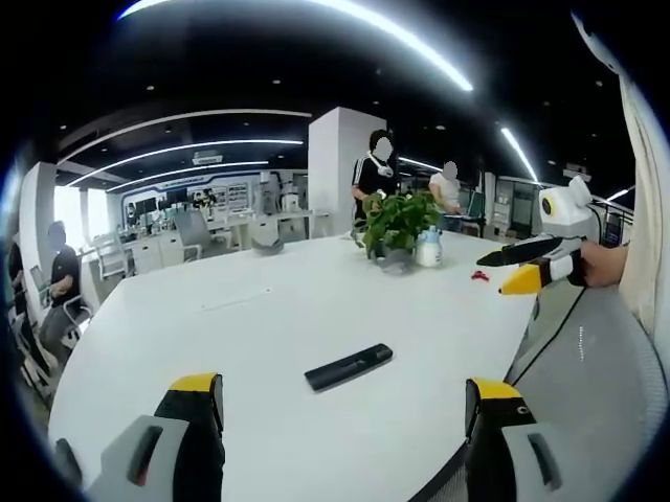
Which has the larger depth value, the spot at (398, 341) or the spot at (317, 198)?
spot at (317, 198)

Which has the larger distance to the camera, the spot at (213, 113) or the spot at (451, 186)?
spot at (213, 113)

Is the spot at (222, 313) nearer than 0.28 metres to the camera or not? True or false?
false

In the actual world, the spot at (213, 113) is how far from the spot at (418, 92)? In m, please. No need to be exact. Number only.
3.2

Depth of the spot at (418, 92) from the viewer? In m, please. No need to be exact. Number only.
2.3

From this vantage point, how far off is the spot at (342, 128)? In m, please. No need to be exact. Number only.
2.6

